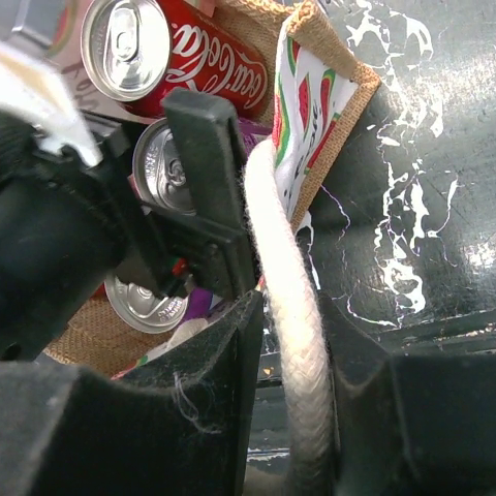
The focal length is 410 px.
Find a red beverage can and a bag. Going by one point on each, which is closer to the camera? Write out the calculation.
Red beverage can: at (147, 49), depth ~ 19.6 cm
Bag: at (323, 87), depth ~ 21.9 cm
Depths: 19.6 < 21.9
Closer: red beverage can
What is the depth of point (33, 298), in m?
0.128
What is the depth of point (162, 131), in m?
0.205
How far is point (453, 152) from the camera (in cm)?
27.2
